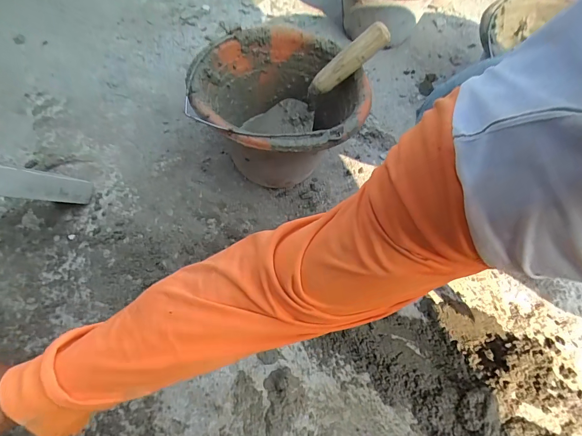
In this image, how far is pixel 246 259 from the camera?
0.277 metres

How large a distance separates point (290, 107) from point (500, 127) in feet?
1.552

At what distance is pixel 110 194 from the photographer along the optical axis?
23.09 inches

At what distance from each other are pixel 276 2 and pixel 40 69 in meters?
0.573

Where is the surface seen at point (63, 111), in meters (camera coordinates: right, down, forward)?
(-0.449, -0.211, 0.683)

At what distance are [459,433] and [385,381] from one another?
0.350ft

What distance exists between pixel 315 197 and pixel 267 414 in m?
0.335

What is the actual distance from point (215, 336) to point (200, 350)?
0.057ft

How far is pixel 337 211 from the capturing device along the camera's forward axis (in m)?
0.255

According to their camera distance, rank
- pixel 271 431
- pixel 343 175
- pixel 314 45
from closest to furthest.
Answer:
pixel 271 431
pixel 314 45
pixel 343 175

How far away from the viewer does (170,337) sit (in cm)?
27.7

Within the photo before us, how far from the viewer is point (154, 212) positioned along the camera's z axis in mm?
570

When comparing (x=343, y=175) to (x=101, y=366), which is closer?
(x=101, y=366)

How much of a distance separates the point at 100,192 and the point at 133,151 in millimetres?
96

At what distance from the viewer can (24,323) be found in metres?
0.478

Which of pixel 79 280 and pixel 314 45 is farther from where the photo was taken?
pixel 314 45

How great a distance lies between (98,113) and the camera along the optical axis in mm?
683

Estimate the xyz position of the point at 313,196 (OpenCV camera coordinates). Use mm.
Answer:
(39, -37, 600)

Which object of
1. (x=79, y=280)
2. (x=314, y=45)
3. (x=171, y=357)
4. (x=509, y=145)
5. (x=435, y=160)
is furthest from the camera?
(x=314, y=45)

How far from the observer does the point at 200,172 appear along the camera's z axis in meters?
0.616

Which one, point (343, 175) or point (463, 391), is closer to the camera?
point (463, 391)

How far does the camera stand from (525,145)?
0.500 feet

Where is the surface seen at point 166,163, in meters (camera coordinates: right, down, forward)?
(-0.222, -0.097, 0.618)
